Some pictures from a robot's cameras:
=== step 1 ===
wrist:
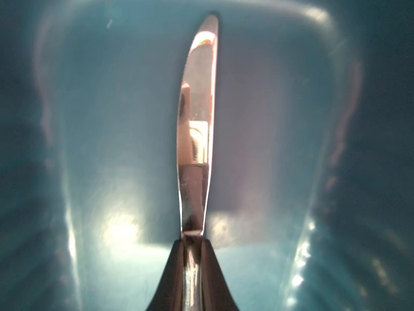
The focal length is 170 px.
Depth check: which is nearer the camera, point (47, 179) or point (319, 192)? Point (47, 179).
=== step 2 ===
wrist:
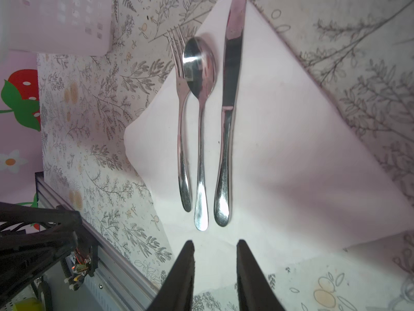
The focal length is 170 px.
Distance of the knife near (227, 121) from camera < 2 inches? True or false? False.
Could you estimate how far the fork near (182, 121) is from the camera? 7.0 inches.
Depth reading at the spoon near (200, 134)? 6.5 inches.
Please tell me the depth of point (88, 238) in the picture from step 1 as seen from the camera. 3.6 inches.
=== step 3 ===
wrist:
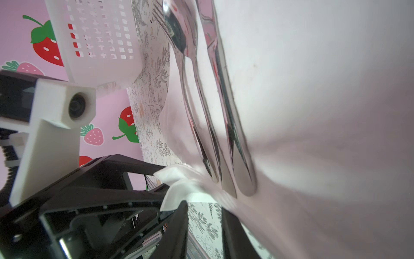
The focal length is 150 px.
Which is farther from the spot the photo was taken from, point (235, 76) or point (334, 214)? Point (235, 76).
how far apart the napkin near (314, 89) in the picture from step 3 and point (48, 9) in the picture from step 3 10.9 inches.
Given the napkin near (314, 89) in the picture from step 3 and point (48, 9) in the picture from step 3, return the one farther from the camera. Point (48, 9) in the picture from step 3.
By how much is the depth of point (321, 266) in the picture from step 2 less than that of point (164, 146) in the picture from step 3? 6.4 inches.
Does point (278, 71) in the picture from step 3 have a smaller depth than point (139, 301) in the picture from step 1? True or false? True.
